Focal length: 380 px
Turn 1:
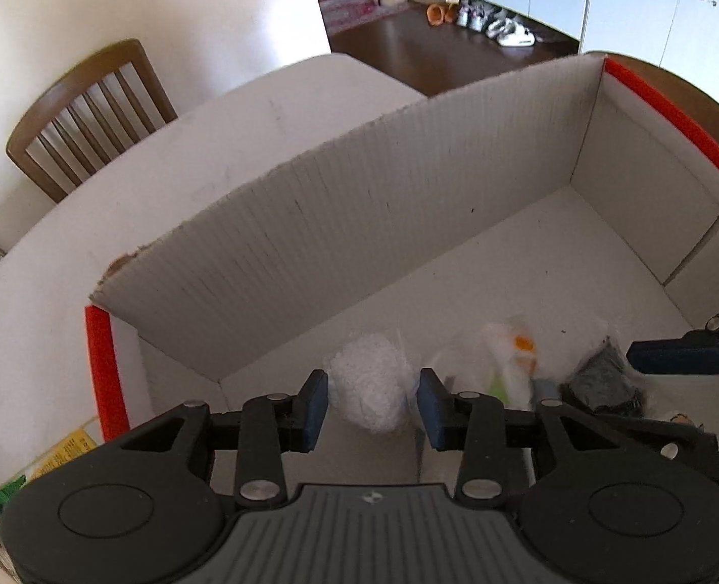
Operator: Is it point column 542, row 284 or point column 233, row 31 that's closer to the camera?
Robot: point column 542, row 284
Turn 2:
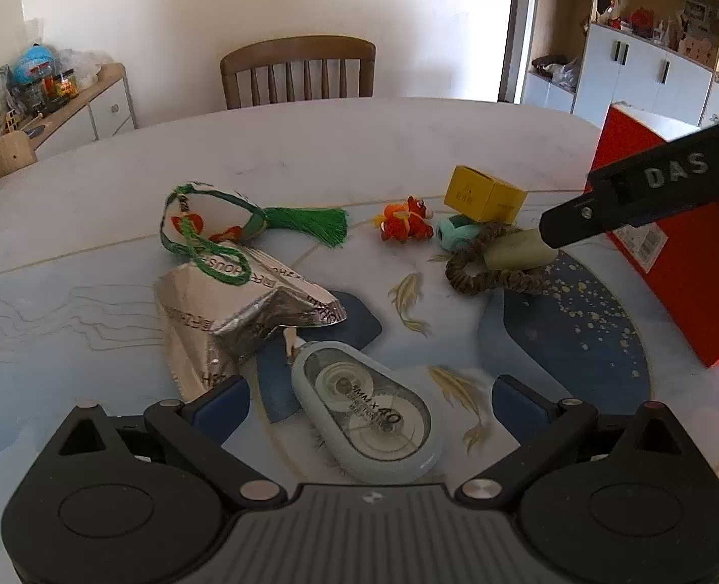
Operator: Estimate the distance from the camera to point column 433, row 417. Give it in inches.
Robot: 6.2 inches
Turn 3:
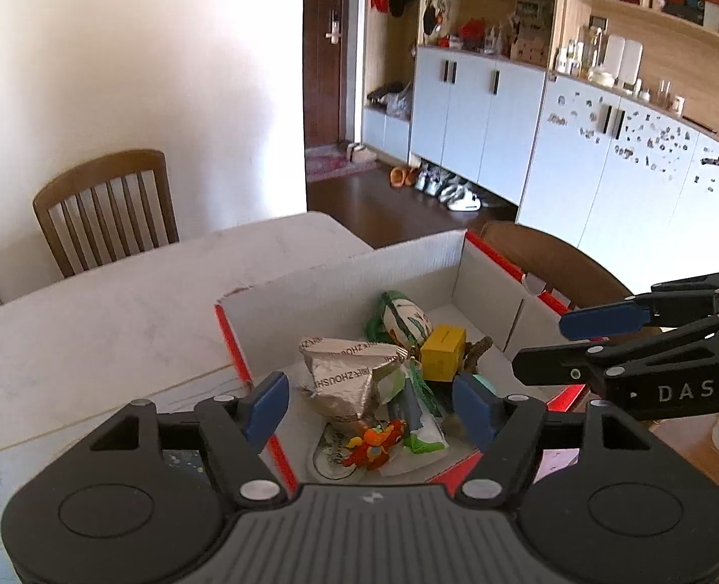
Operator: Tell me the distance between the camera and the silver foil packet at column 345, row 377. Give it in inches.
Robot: 11.9 inches
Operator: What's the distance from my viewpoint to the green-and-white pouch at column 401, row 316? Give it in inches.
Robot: 14.4 inches
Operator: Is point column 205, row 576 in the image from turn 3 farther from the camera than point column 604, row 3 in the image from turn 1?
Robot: no
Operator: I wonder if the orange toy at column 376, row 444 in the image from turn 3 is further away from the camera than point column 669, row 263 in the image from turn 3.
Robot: no
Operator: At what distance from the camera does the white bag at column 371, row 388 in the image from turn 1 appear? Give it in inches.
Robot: 6.1 inches
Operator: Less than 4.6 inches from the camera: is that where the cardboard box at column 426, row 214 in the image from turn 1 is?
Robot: no
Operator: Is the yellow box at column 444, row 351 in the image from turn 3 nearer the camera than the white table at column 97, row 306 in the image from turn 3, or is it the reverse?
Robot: the yellow box
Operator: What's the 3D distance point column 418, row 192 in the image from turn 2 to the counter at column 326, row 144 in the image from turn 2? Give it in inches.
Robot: 5.3 inches
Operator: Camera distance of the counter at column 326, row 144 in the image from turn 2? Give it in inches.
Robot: 15.4 inches
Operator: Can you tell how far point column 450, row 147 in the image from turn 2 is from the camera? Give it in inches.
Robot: 15.5 inches
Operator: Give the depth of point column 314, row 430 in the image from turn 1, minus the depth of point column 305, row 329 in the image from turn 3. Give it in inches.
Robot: -10.5 inches
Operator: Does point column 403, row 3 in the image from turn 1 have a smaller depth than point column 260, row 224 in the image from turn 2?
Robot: no
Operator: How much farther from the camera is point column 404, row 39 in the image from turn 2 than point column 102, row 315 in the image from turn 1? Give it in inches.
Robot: 35.1 inches
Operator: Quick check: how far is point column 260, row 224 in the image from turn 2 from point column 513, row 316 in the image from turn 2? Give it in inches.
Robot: 7.0 inches
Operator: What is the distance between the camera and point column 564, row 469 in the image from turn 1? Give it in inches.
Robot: 2.3 inches
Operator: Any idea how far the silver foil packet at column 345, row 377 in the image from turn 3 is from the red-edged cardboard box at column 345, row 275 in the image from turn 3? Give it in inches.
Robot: 4.2 inches
